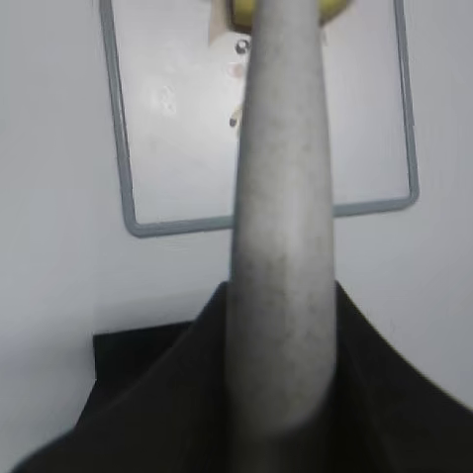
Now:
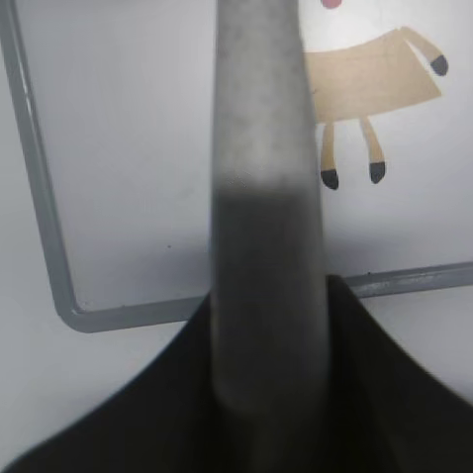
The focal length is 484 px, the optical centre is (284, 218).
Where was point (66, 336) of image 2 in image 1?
[123, 239]
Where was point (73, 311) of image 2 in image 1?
[133, 220]
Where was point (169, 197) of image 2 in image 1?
[191, 166]
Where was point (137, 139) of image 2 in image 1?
[177, 136]
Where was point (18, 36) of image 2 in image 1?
[119, 79]
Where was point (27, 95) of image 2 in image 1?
[120, 109]
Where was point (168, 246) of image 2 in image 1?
[188, 191]
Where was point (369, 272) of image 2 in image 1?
hidden
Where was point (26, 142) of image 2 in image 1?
[115, 133]
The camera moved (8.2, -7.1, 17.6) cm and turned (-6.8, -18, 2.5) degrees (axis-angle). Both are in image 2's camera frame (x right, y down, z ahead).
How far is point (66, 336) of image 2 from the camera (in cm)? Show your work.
In image 1: (123, 239)
Lens distortion: small
Without the rotation = (123, 239) rotated by (6.8, 18, -2.5) degrees = (280, 185)
Disparity in x = 280 - 66 = 214 px
Pixels from centre = 280 - 284 = -4 px
Depth = (focal length * move right - pixels from centre * move ahead) / disparity = (484 * 8.2 - (-4) * 17.6) / 214 = (3968.8 - (-70.4)) / 214 = 4039.2 / 214 = 18.9 cm
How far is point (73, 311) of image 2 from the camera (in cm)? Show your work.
In image 1: (133, 220)
Lens distortion: small
Without the rotation = (133, 220) rotated by (6.8, 18, -2.5) degrees = (288, 166)
Disparity in x = 288 - 73 = 215 px
Pixels from centre = 288 - 284 = 4 px
Depth = (focal length * move right - pixels from centre * move ahead) / disparity = (484 * 8.2 - 4 * 17.6) / 215 = (3968.8 - 70.4) / 215 = 3898.4 / 215 = 18.1 cm
